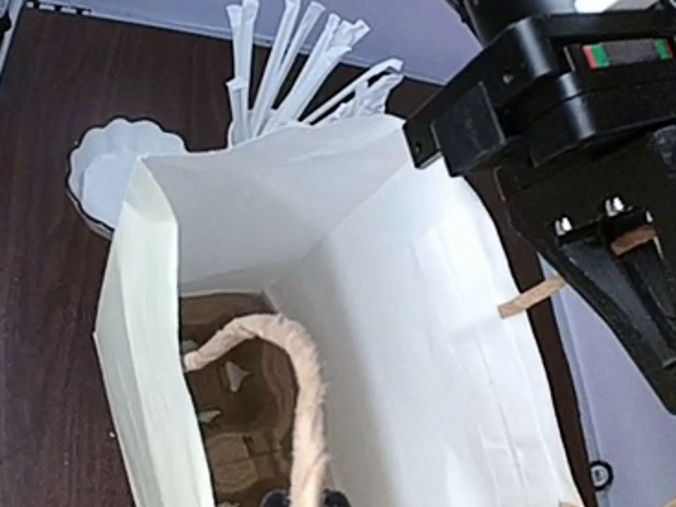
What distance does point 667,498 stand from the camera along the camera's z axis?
2.053 ft

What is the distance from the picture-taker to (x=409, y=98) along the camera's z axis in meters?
0.878

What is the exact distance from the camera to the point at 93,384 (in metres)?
0.517

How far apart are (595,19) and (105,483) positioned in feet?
1.653

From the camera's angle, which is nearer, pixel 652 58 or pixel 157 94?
pixel 652 58

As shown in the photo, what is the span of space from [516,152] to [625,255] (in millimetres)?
52

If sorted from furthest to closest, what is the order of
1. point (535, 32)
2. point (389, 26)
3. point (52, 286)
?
point (389, 26)
point (52, 286)
point (535, 32)

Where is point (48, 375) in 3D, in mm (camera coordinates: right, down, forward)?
(-251, 111, 503)

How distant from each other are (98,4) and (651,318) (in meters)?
0.819

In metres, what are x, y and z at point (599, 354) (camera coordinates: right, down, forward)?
(0.334, 0.134, 0.750)

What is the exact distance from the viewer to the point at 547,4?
0.142 m

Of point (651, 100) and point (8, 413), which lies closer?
point (651, 100)

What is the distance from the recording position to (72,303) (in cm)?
54.3

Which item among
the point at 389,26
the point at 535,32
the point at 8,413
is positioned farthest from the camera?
the point at 389,26

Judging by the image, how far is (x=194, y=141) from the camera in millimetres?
685

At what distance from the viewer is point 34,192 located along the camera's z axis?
572mm

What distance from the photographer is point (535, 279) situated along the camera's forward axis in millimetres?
788

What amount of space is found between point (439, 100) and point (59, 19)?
0.693 m

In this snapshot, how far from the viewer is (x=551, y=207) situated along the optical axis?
0.531 ft

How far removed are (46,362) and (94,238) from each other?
5.33 inches

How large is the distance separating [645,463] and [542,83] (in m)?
0.697

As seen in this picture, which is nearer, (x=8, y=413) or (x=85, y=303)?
(x=8, y=413)

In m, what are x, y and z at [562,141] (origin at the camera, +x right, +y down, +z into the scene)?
(0.046, -0.022, 0.121)
